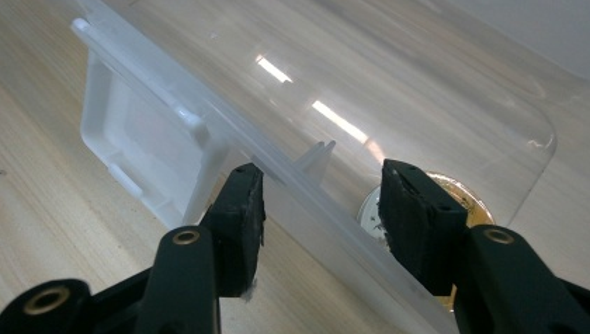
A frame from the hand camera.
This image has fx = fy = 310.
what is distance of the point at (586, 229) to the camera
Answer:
About 178 millimetres.
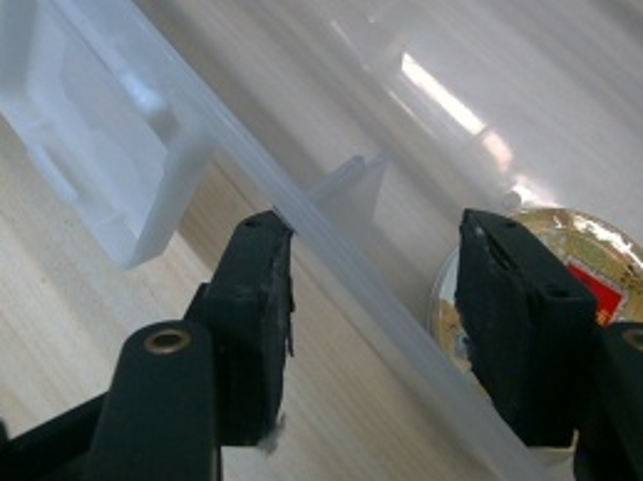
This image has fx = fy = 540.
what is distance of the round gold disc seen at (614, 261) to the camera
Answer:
About 155 millimetres.
